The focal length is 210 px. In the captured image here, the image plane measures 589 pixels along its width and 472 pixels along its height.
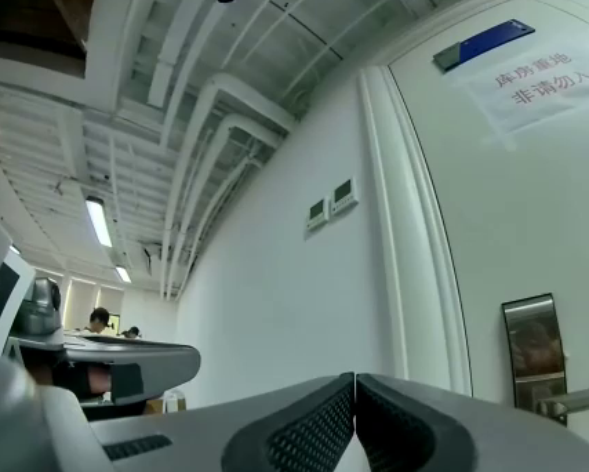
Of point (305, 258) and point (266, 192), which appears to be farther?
point (266, 192)

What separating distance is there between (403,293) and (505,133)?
360mm

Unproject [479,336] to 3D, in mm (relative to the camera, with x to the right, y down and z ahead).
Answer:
(256, 138, 197)

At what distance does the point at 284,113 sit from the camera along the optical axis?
1.178m

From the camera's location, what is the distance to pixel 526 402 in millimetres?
103

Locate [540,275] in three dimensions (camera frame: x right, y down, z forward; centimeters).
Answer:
(31.8, 4.0, 15.1)

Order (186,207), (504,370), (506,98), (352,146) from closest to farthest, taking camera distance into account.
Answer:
(504,370) < (506,98) < (352,146) < (186,207)

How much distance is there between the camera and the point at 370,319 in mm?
362

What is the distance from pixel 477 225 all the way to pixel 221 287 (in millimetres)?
1495

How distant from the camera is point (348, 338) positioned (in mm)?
392

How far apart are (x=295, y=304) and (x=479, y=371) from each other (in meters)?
0.497

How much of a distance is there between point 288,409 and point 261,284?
2.721ft

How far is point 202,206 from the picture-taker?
243.8 cm

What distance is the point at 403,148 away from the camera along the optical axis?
441mm

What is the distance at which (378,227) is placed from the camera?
0.428 m

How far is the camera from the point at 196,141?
1454mm

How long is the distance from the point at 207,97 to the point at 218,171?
1051 mm

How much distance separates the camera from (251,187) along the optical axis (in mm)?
1597

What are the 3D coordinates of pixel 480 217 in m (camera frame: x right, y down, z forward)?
(0.293, -0.042, 0.252)

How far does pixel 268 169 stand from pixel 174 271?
3142 mm

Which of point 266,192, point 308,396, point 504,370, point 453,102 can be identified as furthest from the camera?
point 266,192

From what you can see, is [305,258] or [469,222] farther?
[305,258]
